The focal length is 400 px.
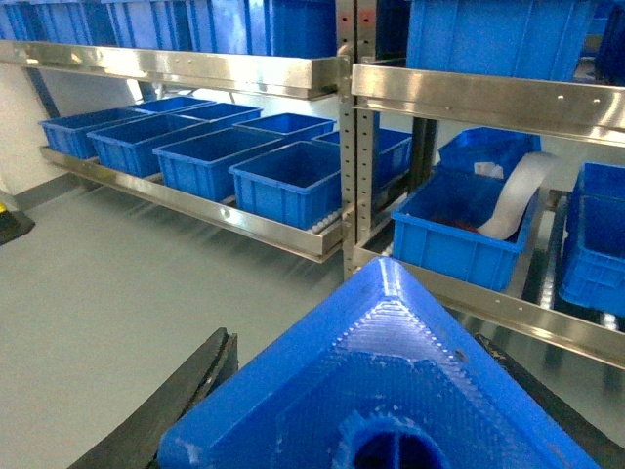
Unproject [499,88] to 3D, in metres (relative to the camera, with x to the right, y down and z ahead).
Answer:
(0.362, -0.315, 0.783)

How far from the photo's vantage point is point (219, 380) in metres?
0.08

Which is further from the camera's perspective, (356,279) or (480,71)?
(480,71)

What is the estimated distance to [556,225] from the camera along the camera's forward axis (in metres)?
1.50

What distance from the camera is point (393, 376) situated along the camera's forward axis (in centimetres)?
6.4

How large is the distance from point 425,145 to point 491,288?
0.89 meters

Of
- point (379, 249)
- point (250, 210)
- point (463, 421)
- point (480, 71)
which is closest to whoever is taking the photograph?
point (463, 421)

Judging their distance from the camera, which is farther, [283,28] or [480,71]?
[283,28]

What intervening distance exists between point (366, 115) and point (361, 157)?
13.4cm

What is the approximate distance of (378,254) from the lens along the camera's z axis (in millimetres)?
1213

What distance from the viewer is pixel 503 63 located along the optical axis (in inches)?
31.08

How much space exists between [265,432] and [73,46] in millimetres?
1947

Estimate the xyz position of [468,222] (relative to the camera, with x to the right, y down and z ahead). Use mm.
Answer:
(569, -86, 1495)

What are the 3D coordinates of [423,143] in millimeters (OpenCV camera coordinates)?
(466, -455, 1752)

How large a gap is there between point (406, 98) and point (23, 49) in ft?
6.12

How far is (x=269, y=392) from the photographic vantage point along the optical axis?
0.211 feet

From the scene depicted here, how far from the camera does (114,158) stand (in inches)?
75.76

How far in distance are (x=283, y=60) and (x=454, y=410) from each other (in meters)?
1.09

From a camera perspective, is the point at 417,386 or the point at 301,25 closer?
the point at 417,386

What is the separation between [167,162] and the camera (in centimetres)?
168.9

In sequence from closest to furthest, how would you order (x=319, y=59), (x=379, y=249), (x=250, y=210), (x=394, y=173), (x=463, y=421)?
1. (x=463, y=421)
2. (x=319, y=59)
3. (x=379, y=249)
4. (x=250, y=210)
5. (x=394, y=173)

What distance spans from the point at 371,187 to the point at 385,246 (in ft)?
0.67

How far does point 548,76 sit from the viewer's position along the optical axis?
2.518 feet
